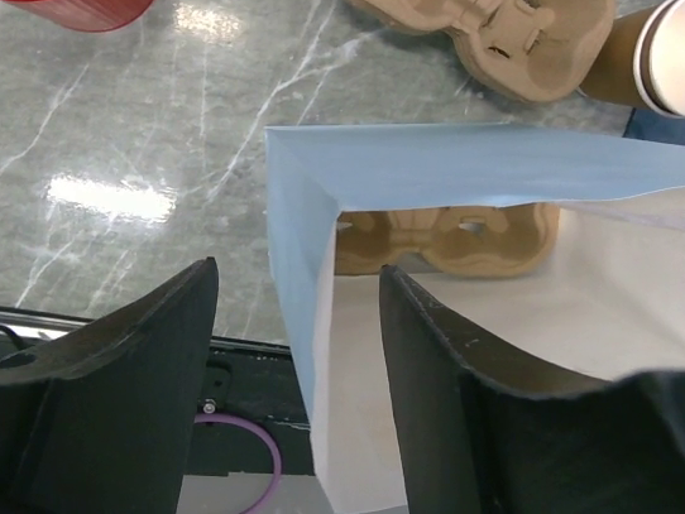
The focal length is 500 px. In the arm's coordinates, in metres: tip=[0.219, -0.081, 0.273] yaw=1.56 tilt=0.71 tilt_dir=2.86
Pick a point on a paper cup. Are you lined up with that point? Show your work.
Paper cup: pixel (660, 62)
Where the gripper would land if lowered vertically: (240, 169)
Offset right in the picture ≈ 0.279 m
Offset up in the picture ≈ 0.084 m
Picture right, in the arm's axes = (cos(yaw), sin(yaw)) = (cos(1.56), sin(1.56)) = (0.011, 1.000)
Picture up, in the arm's axes = (-sin(yaw), cos(yaw)) = (-1.000, 0.011)
Move = offset right × picture right + offset up × picture up = 0.279 × (0.011, 1.000) + 0.084 × (-1.000, 0.011) = (-0.081, 0.280) m
New position = tip + move = (0.219, -0.081) + (-0.081, 0.280) = (0.138, 0.199) m
Distance to move = √((-0.081)² + 0.280²) = 0.291 m
Lined up (within 0.02 m)? 0.291 ≥ 0.02, so no
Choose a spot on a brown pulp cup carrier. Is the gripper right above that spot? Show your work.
Brown pulp cup carrier: pixel (525, 5)
Where the gripper would land if lowered vertically: (240, 169)
Offset right in the picture ≈ 0.224 m
Offset up in the picture ≈ 0.132 m
Picture right, in the arm's axes = (cos(yaw), sin(yaw)) = (cos(1.56), sin(1.56)) = (0.011, 1.000)
Picture up, in the arm's axes = (-sin(yaw), cos(yaw)) = (-1.000, 0.011)
Move = offset right × picture right + offset up × picture up = 0.224 × (0.011, 1.000) + 0.132 × (-1.000, 0.011) = (-0.130, 0.225) m
New position = tip + move = (0.219, -0.081) + (-0.130, 0.225) = (0.089, 0.144) m
Distance to move = √((-0.130)² + 0.225²) = 0.260 m
Lined up (within 0.02 m)? 0.260 ≥ 0.02, so no
